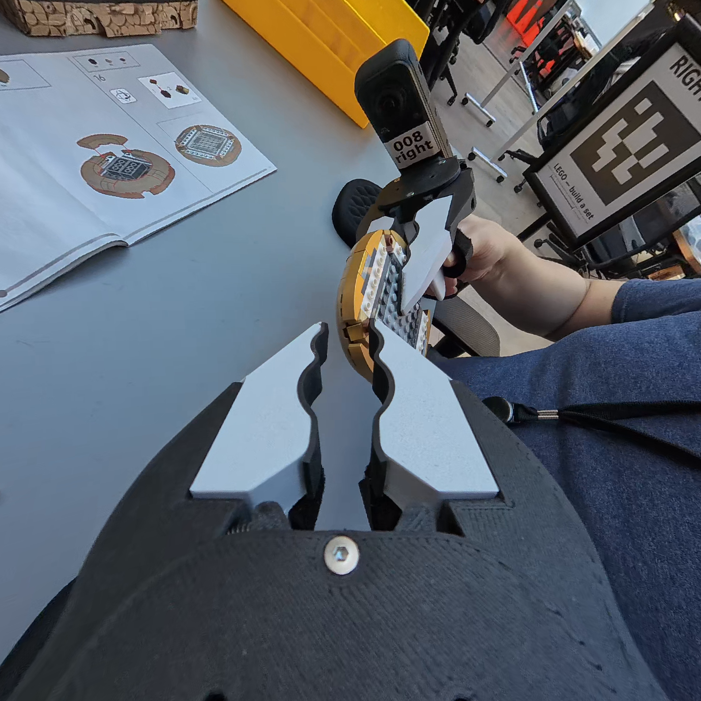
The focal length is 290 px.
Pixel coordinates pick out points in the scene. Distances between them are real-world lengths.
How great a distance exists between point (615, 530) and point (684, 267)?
8.507 ft

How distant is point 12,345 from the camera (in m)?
0.183

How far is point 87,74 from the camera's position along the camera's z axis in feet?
0.885

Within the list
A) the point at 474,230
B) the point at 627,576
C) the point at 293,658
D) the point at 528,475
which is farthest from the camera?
the point at 474,230

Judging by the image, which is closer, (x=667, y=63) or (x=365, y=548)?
(x=365, y=548)

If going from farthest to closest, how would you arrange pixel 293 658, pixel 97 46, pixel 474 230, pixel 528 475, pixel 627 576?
pixel 97 46
pixel 474 230
pixel 627 576
pixel 528 475
pixel 293 658

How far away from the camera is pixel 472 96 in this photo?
3.124 metres

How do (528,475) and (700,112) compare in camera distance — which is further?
(700,112)

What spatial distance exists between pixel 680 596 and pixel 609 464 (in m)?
0.077

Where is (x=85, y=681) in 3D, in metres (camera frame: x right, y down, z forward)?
(-0.034, 0.043, 0.038)

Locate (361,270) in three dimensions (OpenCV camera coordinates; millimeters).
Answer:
(6, -42, 155)

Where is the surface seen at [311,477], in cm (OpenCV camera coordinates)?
(-1.0, 3.3, 7.6)

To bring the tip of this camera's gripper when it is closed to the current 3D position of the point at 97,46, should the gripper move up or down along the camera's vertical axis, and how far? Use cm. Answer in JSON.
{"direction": "up", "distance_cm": 28.0}

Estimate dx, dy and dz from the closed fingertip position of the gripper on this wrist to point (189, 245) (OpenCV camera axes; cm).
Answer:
(-14.4, -8.0, 11.1)

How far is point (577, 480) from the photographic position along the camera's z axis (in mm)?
225

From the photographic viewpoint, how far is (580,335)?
299 millimetres

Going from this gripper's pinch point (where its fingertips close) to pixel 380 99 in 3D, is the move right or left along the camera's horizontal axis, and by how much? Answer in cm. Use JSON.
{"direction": "right", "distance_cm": 2.2}

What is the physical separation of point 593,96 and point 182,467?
3550 millimetres

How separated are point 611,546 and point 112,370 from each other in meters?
0.358

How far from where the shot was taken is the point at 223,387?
0.237 meters

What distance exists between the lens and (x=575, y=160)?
668 millimetres

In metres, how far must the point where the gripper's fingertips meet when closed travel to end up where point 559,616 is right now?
0.126

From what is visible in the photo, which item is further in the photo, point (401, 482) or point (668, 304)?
point (668, 304)

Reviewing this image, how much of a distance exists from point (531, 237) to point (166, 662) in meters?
3.228

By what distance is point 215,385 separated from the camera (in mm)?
235

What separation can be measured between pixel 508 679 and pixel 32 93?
0.425m

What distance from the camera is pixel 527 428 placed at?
0.866 feet
